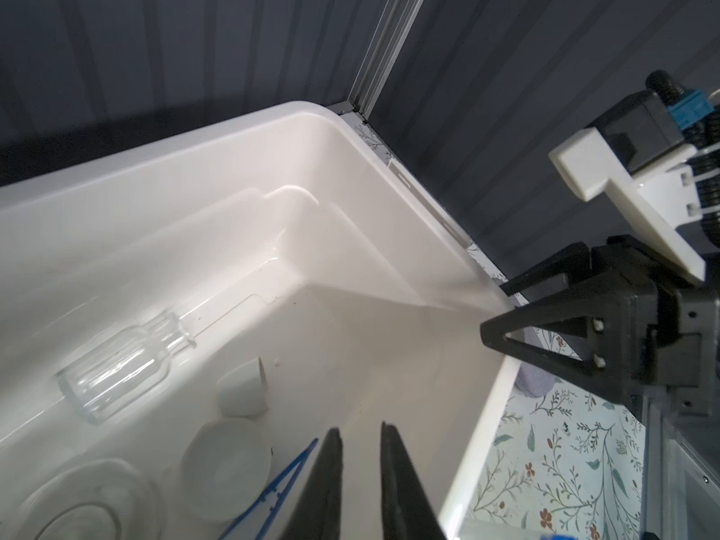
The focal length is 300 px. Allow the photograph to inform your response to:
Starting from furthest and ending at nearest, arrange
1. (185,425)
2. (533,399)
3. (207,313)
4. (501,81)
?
(501,81) > (533,399) > (207,313) > (185,425)

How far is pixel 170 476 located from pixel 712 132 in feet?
1.302

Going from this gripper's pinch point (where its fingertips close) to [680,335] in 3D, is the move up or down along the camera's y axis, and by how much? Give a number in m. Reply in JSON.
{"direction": "up", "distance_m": 0.022}

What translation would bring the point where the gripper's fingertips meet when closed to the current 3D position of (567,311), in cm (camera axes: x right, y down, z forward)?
(11.5, -3.0, 7.3)

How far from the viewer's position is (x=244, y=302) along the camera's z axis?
0.314 metres

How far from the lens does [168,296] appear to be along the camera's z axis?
255 mm

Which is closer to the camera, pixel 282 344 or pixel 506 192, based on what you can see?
pixel 282 344

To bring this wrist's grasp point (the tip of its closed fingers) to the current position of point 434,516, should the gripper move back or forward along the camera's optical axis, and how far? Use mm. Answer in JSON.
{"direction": "back", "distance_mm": 32}

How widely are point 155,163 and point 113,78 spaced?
20.0cm

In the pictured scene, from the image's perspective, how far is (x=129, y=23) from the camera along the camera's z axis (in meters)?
0.257

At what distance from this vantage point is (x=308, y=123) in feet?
0.755

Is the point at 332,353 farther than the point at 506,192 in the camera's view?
No

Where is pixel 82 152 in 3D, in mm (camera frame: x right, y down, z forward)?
(-282, -111, 308)

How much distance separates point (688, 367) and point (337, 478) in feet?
0.579

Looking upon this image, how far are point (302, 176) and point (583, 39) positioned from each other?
392mm

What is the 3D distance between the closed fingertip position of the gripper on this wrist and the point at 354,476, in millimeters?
199

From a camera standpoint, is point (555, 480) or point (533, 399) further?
point (533, 399)

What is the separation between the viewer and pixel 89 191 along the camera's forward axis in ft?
0.473

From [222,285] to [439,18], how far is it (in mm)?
481

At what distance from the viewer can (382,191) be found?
0.765ft

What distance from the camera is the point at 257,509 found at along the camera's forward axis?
0.247 metres

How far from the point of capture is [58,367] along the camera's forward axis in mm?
208

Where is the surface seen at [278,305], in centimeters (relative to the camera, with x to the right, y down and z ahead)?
(-8.8, 3.6, 32.9)

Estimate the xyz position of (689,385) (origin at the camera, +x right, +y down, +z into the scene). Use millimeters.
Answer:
(158, 52, 145)

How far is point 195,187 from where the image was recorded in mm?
194

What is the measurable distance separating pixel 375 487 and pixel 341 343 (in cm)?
13.7

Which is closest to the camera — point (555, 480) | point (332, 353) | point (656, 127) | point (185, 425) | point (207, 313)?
point (656, 127)
